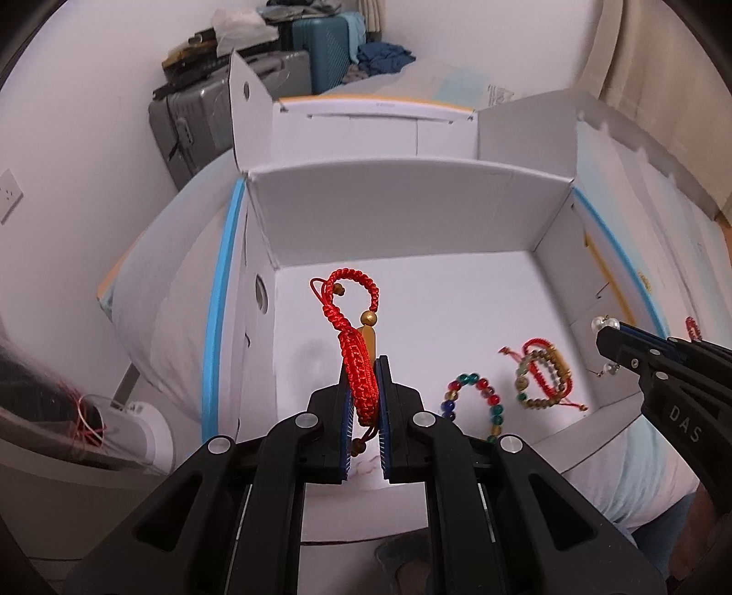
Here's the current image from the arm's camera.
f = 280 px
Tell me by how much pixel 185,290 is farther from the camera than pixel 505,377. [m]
0.037 m
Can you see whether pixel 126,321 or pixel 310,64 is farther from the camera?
pixel 310,64
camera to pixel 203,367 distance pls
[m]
0.117 m
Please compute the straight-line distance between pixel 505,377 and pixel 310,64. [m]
0.947 m
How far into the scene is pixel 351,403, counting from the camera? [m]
0.094 m
